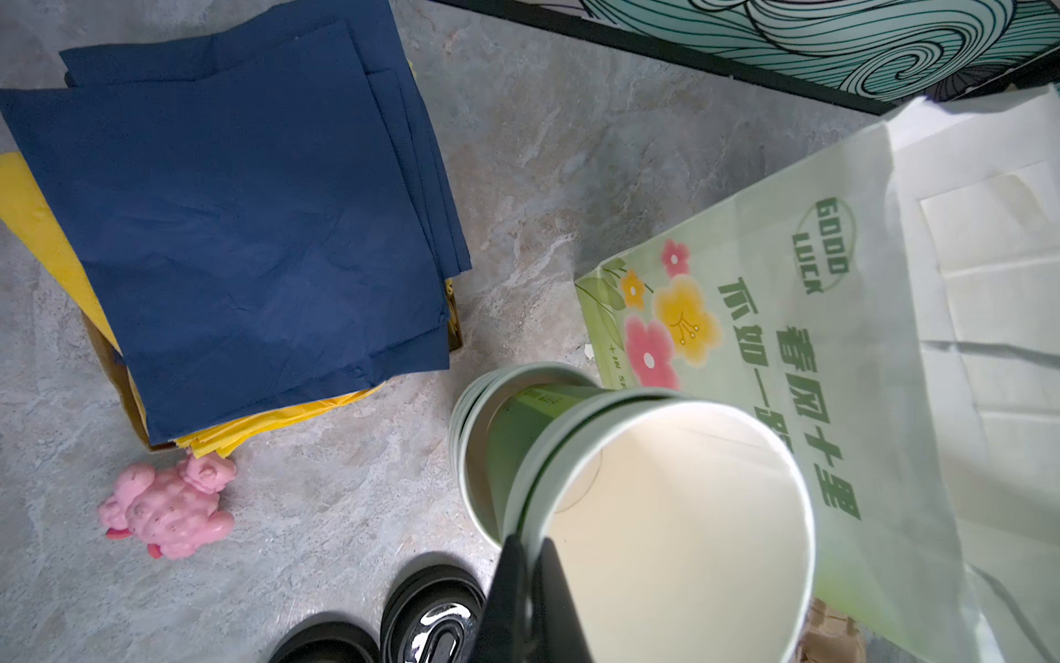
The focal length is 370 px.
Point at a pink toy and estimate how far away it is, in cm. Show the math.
Position in the image: (160, 507)
Opposite edges: (163, 470), (180, 557)
Size in the image = sqrt((180 - 163)^2 + (557 - 470)^2) = 89 px
True size ≈ 6.0 cm
Depth = focal length * true size / size in the image = 370 * 6.0 / 89 = 24.9 cm
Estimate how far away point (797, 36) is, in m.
0.457
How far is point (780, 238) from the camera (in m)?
0.163
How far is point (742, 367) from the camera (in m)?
0.207
